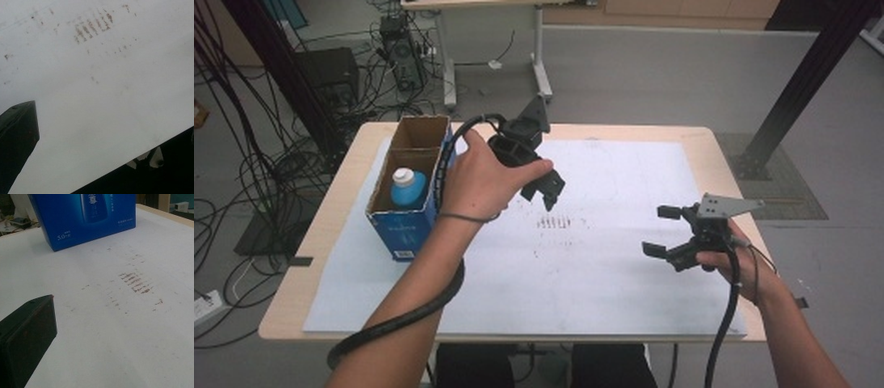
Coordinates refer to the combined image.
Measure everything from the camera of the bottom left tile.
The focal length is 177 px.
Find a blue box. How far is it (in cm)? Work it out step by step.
Pixel: (84, 218)
Opposite edges: (40, 222), (135, 222)
Size in the image = 135 - 40 = 95 px
True size ≈ 26.8 cm
Distance from the camera = focal length × true size / size in the image = 177 × 26.8 / 95 = 49.9 cm
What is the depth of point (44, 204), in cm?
39.2
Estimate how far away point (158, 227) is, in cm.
54.4
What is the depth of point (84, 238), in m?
0.492
